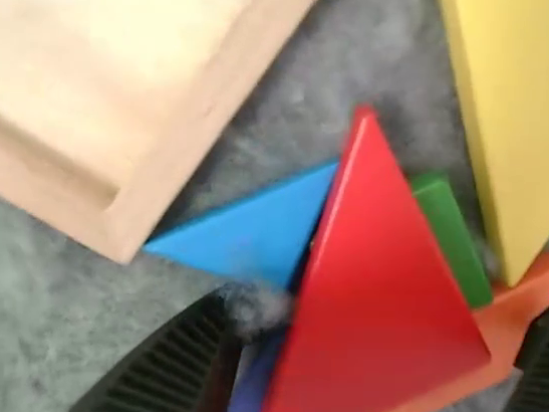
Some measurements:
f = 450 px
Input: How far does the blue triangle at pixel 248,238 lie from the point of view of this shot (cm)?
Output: 10.1 cm
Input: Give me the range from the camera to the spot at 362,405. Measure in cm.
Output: 10.6 cm
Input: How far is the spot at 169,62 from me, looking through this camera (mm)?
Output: 95 mm
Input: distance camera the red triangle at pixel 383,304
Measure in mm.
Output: 98 mm
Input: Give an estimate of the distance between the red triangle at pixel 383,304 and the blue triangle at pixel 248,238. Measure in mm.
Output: 33 mm
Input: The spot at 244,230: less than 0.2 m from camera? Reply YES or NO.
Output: YES
